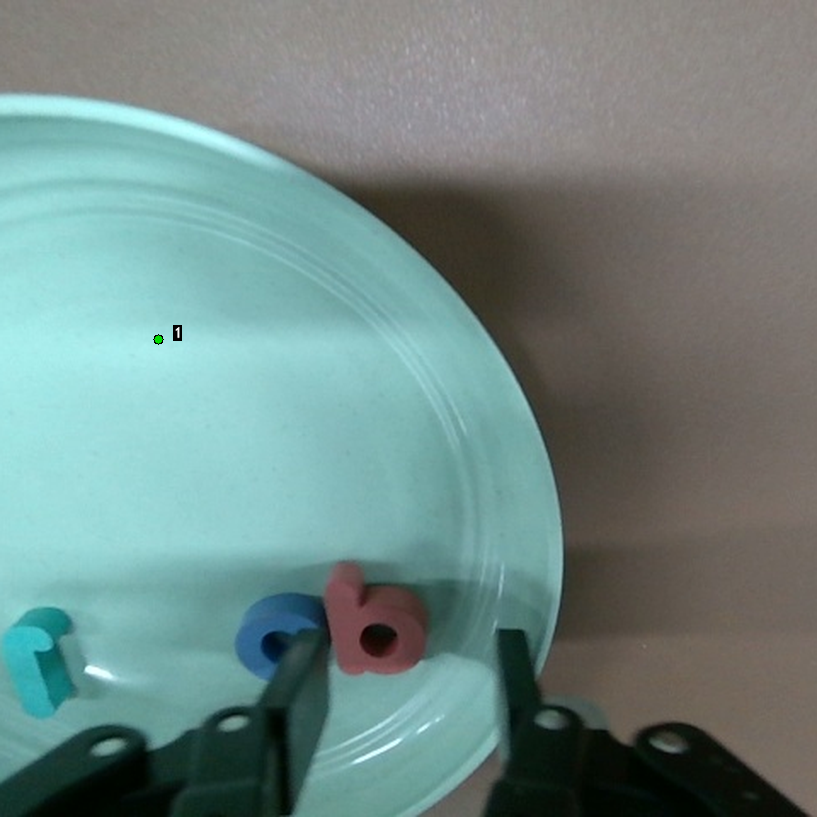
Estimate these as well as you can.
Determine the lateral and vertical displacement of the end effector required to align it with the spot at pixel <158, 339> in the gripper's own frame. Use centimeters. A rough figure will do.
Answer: 6 to the left; 8 up
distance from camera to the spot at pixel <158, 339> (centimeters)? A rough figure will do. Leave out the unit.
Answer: 15
